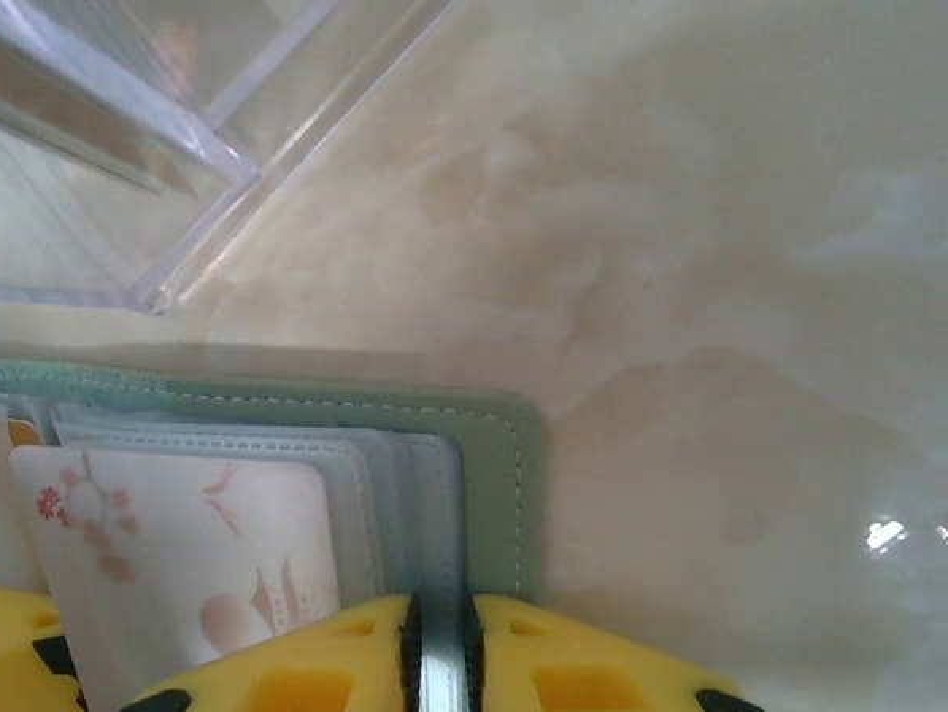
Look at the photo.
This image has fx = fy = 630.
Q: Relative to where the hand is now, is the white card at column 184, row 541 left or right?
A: Left, no doubt.
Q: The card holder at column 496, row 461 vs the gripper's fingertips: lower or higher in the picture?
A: In the picture, the card holder at column 496, row 461 appears higher than the gripper's fingertips.
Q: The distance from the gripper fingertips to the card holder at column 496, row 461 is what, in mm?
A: About 27 millimetres from the card holder at column 496, row 461.
